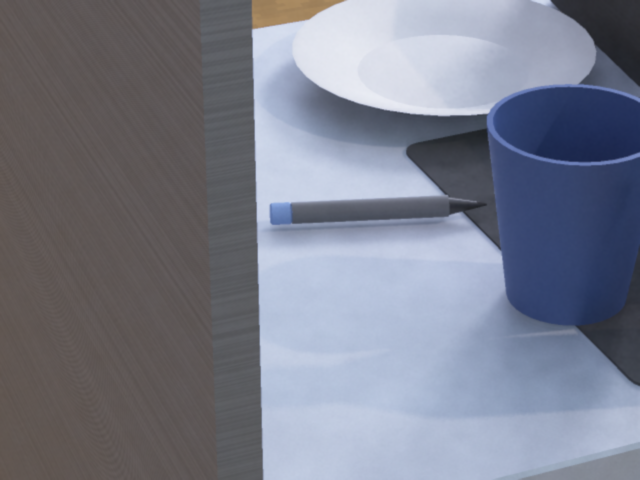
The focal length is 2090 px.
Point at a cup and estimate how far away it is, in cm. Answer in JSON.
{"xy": [565, 204], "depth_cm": 99.7}
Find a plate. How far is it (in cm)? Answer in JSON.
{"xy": [441, 52], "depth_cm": 131.2}
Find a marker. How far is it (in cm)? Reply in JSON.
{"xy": [368, 209], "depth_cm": 112.7}
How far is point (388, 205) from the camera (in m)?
1.128
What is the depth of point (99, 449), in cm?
106.9
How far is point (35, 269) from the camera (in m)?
1.135
